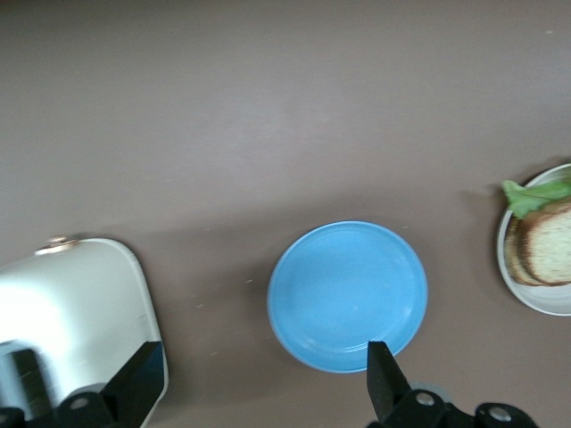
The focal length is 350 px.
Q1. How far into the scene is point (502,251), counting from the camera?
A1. 43.9 cm

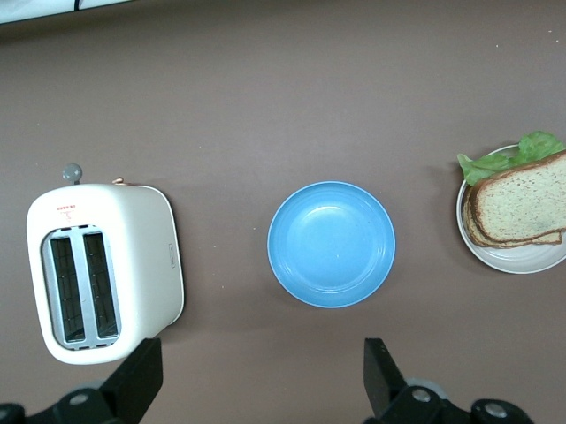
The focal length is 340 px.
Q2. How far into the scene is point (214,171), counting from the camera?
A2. 56.3 cm

